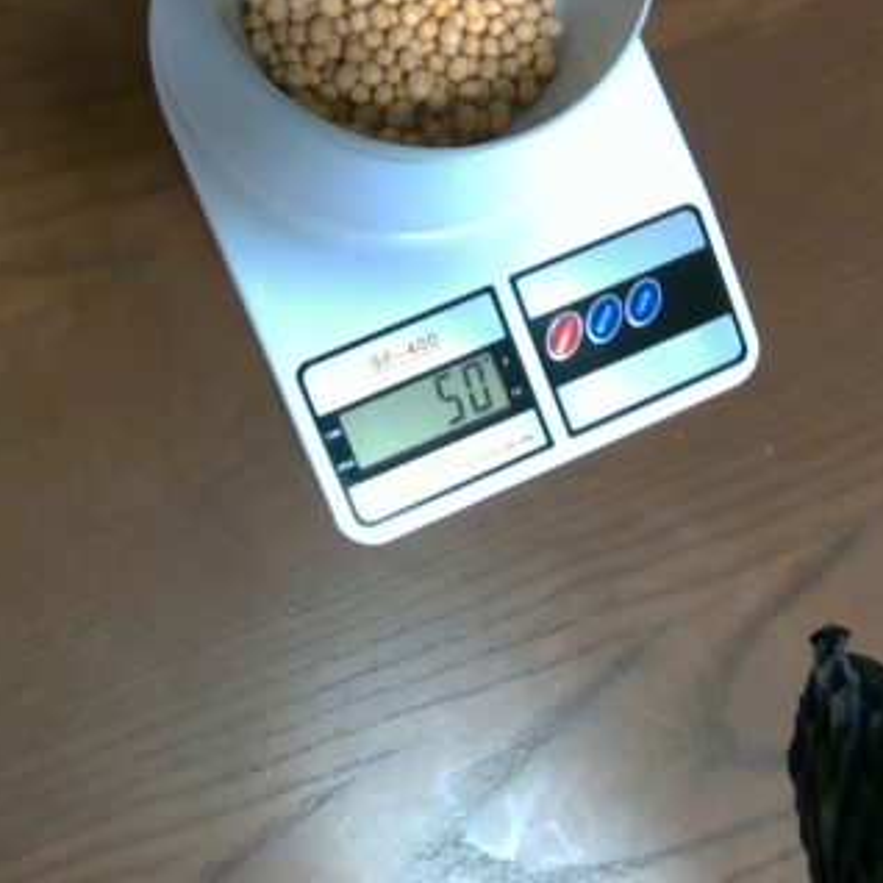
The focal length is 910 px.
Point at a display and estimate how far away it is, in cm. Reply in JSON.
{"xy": [453, 398], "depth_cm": 28.6}
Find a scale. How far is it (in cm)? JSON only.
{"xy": [492, 290], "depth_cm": 28.5}
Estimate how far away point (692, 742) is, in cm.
30.4
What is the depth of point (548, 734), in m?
0.299
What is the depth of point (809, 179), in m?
0.322
